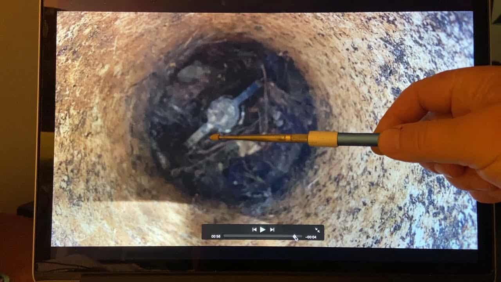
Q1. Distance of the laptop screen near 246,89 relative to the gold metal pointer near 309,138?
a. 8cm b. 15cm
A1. a

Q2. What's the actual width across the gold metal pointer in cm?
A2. 1cm

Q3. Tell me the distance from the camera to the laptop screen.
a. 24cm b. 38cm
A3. b

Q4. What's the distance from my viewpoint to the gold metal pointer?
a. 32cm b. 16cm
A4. a

